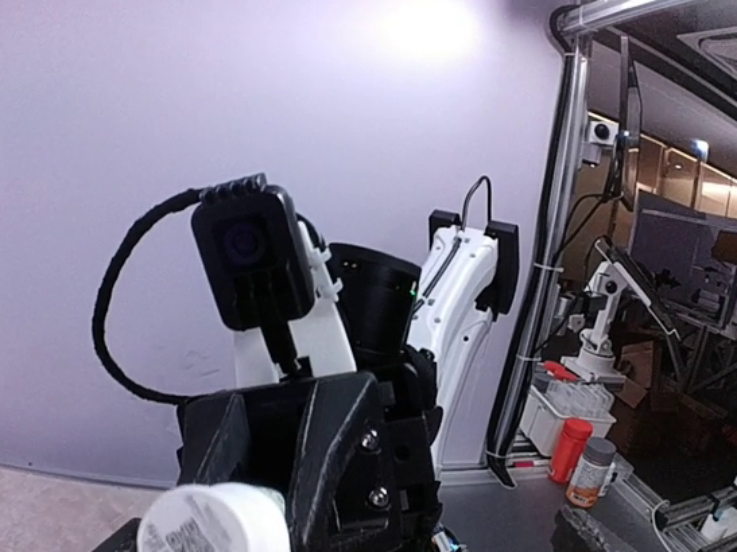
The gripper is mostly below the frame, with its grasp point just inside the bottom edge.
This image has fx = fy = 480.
**Question:** What lateral offset separates the small white bottle at pixel (x=212, y=541) from the gripper's fingertips?
a: 3 cm right
b: 3 cm left
**Answer:** b

